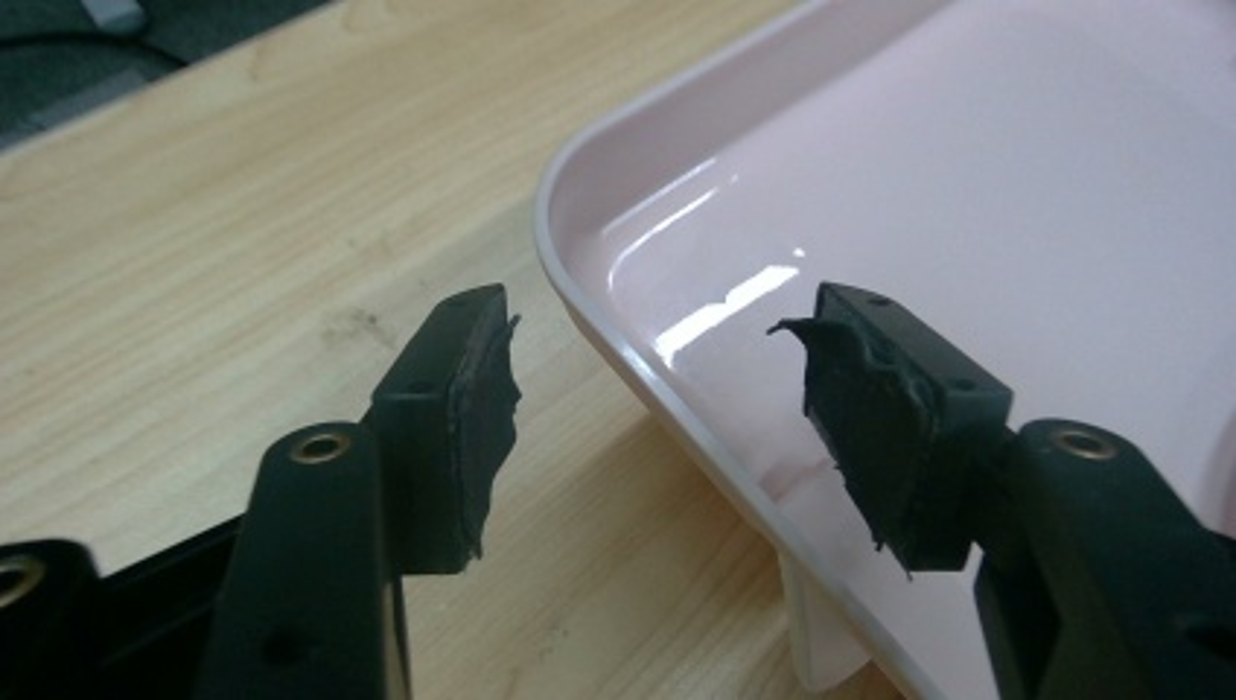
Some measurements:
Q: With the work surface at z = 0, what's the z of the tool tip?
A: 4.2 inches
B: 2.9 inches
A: A
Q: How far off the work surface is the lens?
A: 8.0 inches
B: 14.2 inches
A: A
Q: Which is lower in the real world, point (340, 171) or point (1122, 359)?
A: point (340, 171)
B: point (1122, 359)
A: A
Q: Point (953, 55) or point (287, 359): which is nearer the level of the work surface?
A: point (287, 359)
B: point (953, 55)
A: A
